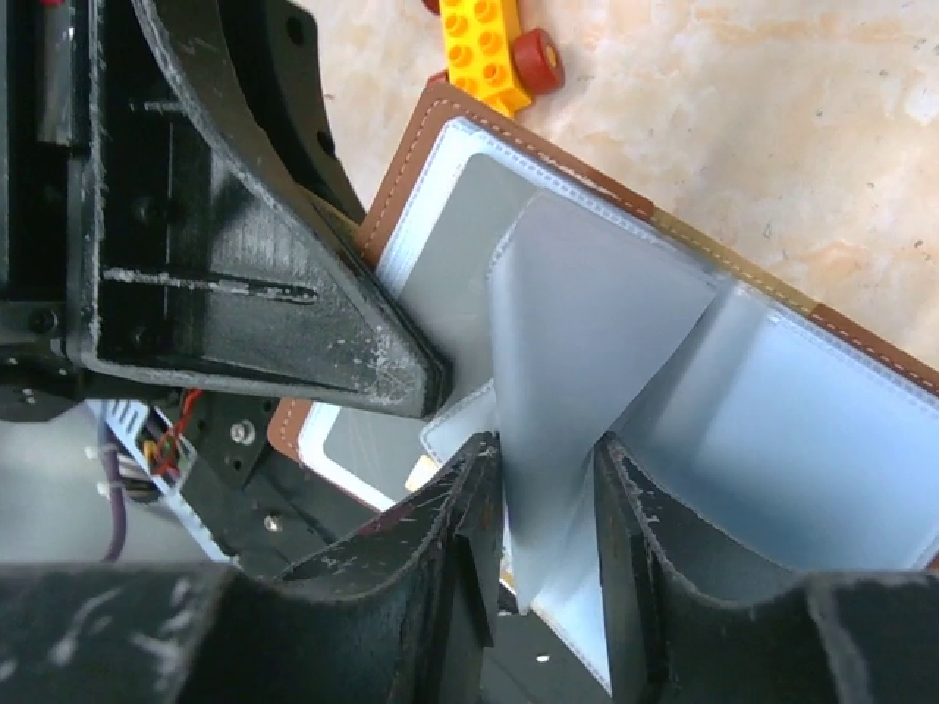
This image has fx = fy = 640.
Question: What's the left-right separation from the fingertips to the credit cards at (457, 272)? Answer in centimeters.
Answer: That's 2.0 cm left.

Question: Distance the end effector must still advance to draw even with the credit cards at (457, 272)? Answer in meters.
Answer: Around 0.027 m forward.

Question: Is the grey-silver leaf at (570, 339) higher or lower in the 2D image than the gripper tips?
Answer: In the 2D image, the grey-silver leaf at (570, 339) appears higher than the gripper tips.

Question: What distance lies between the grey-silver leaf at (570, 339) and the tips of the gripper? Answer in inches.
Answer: About 1.1 in from the grey-silver leaf at (570, 339).

